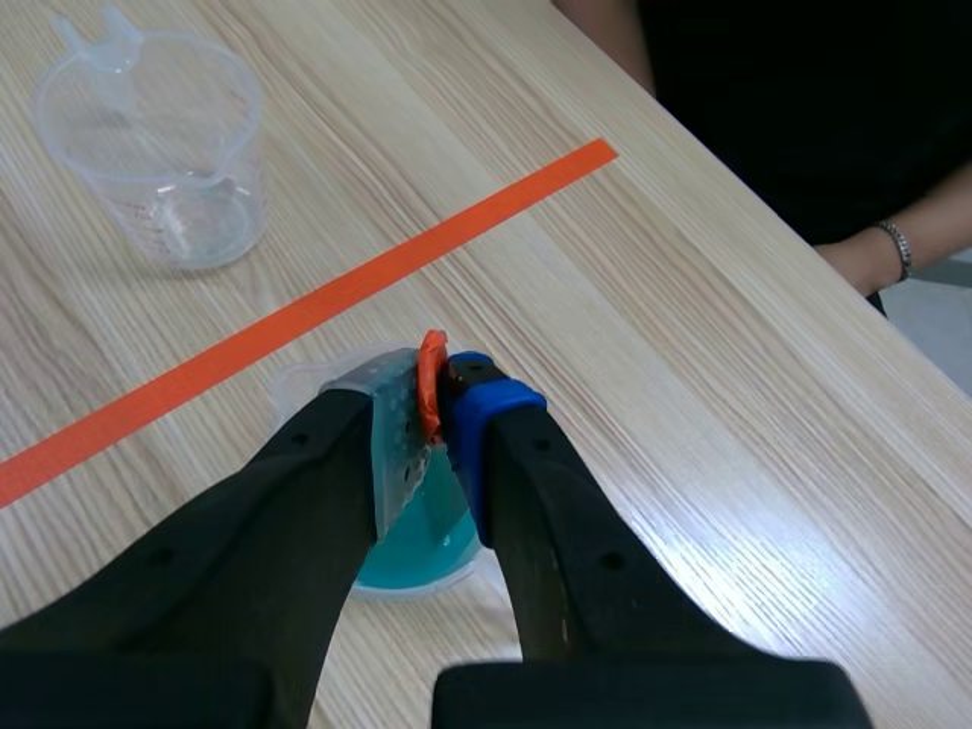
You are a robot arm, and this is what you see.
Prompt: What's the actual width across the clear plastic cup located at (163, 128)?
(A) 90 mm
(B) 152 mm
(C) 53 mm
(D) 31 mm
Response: A

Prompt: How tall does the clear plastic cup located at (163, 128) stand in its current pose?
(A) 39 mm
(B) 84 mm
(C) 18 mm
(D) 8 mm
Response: B

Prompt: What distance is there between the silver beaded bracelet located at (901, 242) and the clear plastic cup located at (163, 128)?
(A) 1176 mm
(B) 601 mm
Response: B

